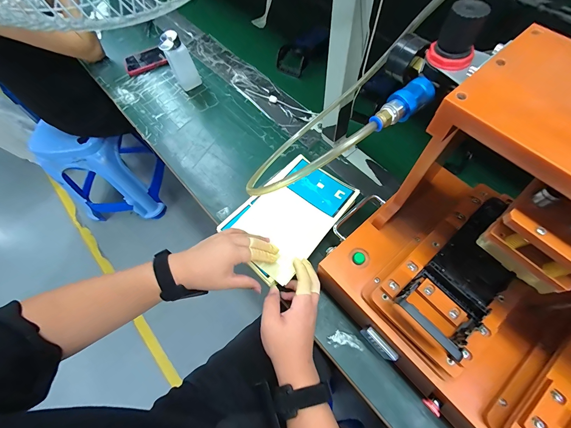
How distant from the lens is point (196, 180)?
61.6 cm

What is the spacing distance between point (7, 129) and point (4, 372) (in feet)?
5.686

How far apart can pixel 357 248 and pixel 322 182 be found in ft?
0.607

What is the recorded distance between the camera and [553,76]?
0.653ft

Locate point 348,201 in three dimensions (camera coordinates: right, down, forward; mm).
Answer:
(118, -23, 509)

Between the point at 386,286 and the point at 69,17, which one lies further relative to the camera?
the point at 69,17

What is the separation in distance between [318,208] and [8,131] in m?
1.816

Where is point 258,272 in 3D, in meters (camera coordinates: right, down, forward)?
(-0.046, 0.101, 0.472)

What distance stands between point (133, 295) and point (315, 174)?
37.2cm

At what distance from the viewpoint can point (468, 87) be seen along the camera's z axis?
196 millimetres

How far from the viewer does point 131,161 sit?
161.1 centimetres

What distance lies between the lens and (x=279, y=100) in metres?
0.705

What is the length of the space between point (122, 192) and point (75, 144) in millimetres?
264

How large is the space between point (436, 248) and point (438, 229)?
3.1 cm

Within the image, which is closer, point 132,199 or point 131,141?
point 132,199

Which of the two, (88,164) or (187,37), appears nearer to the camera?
(187,37)

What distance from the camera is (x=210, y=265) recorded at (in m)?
0.400

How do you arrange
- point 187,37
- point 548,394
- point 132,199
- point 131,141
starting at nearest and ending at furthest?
1. point 548,394
2. point 187,37
3. point 132,199
4. point 131,141

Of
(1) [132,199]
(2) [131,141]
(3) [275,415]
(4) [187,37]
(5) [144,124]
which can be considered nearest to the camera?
(3) [275,415]

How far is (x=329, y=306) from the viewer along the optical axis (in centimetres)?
48.1

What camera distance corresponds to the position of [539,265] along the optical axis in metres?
0.219

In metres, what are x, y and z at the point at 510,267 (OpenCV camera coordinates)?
(0.201, 0.048, 0.242)

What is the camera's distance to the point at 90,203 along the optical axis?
1346 millimetres
